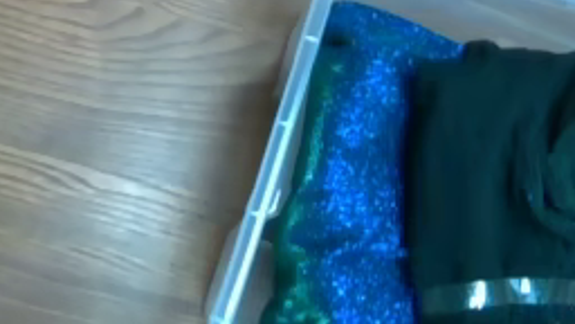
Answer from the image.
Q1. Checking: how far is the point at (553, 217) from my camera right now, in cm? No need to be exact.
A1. I'd say 40 centimeters.

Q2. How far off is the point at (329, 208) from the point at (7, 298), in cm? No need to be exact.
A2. approx 23 centimeters

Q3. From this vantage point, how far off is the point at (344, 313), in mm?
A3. Somewhere near 394 millimeters.

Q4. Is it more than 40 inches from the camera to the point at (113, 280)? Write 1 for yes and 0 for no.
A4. 0

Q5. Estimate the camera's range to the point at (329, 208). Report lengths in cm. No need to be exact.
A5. Close to 40 centimeters.

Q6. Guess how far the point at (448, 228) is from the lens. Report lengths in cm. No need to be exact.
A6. Its depth is about 39 centimeters.

